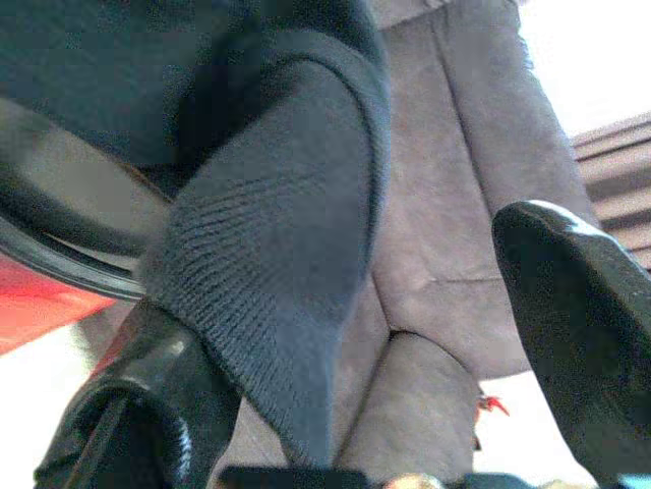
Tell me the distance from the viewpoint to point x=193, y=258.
61 millimetres

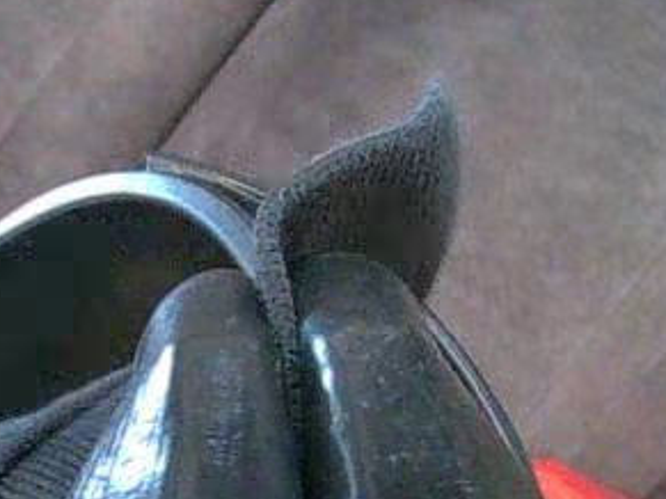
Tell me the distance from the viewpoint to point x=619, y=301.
576 millimetres

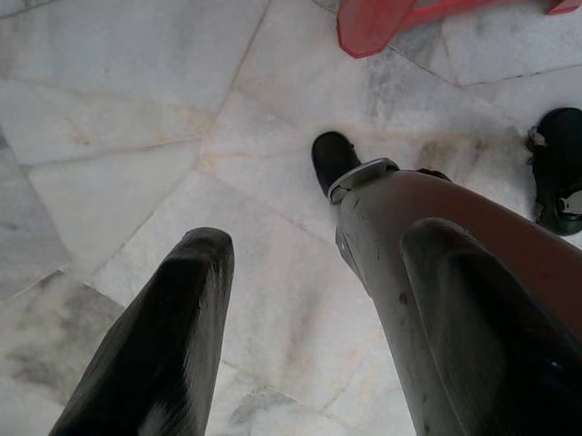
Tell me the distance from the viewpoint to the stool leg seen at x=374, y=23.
422 millimetres

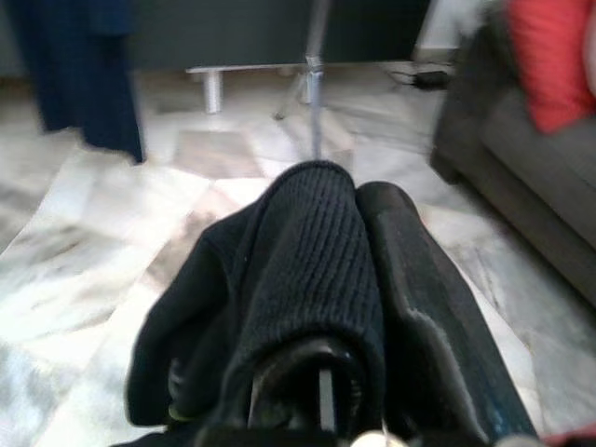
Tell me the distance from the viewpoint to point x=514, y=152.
982 millimetres

